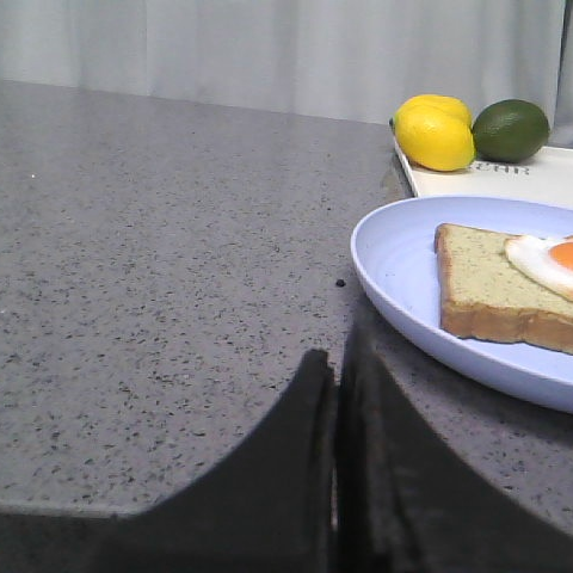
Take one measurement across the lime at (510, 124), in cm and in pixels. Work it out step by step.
Actual size ≈ 6.6 cm
Opposite edges: (504, 100), (519, 161)
Size in pixels = √((519 − 504)² + (161 − 100)²) = 63 px
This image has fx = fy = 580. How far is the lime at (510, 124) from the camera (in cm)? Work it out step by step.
Distance = focal length × actual size ÷ size in pixels = 580 × 6.6 ÷ 63 = 60.8 cm
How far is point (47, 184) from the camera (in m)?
0.427
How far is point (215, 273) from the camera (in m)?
0.330
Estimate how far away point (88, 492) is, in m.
0.186
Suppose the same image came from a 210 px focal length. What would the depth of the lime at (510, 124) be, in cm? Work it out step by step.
Distance = focal length × actual size ÷ size in pixels = 210 × 6.6 ÷ 63 = 22.0 cm
